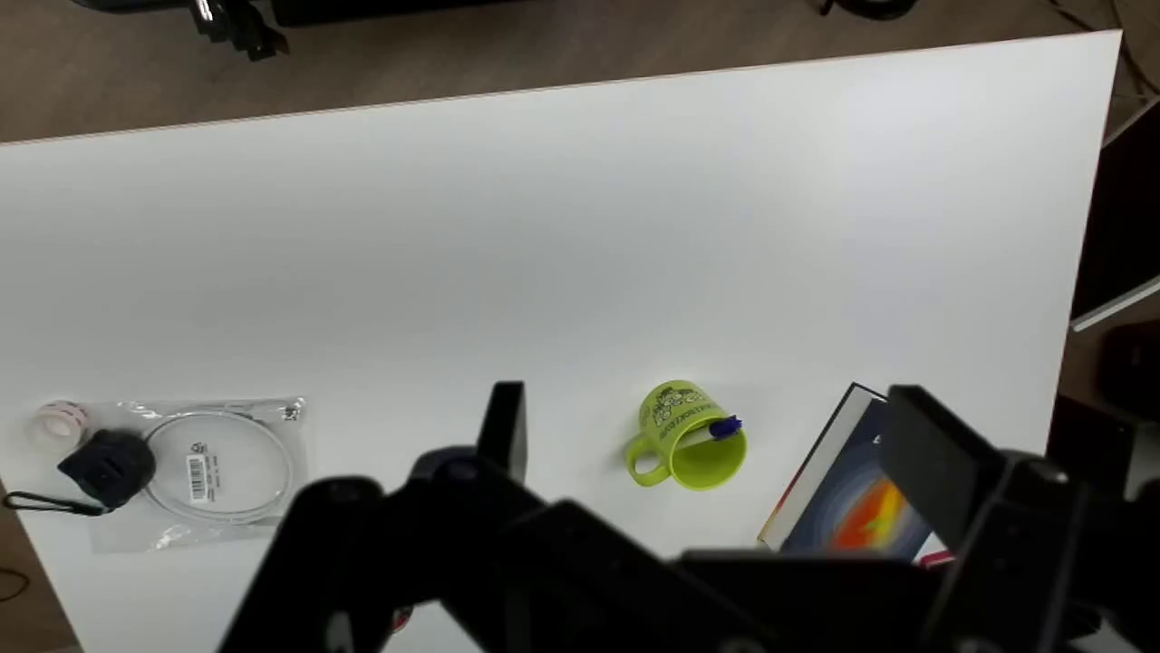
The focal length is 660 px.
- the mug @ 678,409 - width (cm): 11.7
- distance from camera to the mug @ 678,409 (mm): 694
